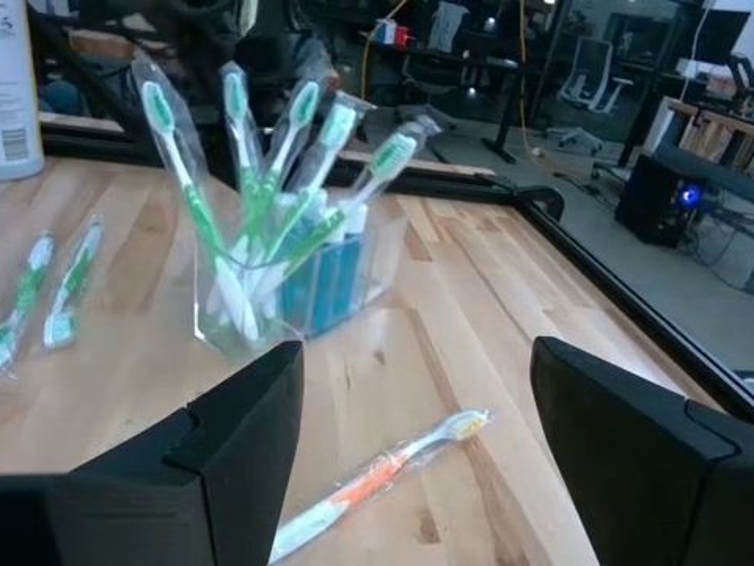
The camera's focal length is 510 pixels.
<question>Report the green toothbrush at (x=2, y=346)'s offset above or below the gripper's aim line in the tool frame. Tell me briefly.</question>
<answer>Go 0.092 metres down.</answer>
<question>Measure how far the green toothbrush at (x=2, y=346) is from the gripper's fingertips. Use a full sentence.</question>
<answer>The Euclidean distance from the gripper fingertips to the green toothbrush at (x=2, y=346) is 0.316 metres.</answer>
